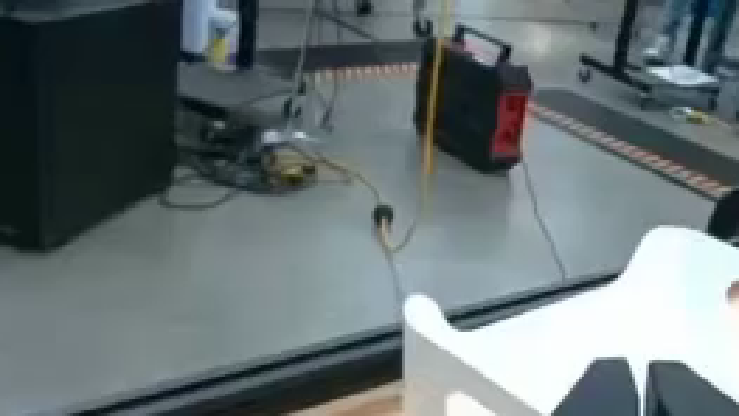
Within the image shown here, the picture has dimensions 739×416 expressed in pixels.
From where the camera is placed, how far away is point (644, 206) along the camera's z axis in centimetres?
316.5

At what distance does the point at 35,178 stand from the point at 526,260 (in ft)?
4.22

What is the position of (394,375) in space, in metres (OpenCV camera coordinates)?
(0.014, 0.079, 0.433)

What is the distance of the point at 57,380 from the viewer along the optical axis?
1915 millimetres

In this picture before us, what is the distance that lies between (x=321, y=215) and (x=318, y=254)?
10.66 inches

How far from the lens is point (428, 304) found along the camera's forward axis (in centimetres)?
33.5

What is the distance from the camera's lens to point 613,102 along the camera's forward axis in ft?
14.42

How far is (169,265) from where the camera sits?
2.40 m

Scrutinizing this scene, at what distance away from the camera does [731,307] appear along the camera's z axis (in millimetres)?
420

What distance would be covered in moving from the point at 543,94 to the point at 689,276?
407.6 cm

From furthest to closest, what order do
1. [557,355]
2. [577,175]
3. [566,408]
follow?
1. [577,175]
2. [557,355]
3. [566,408]

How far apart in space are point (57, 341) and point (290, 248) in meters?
0.70

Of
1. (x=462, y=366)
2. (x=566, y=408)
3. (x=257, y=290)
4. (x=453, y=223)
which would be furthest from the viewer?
(x=453, y=223)

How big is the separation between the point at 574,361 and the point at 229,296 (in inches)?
75.91

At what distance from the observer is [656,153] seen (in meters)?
3.76

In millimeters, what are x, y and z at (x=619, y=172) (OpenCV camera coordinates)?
(989, -140, 3494)

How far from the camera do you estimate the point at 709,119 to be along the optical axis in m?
4.36

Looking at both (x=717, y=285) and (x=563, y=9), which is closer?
(x=717, y=285)

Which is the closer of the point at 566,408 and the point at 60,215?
the point at 566,408

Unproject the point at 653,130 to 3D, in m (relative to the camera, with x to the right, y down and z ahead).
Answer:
(1.311, -0.360, 4.062)

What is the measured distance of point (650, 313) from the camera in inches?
17.25

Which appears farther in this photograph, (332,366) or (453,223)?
(453,223)

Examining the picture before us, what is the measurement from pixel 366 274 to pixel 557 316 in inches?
81.97
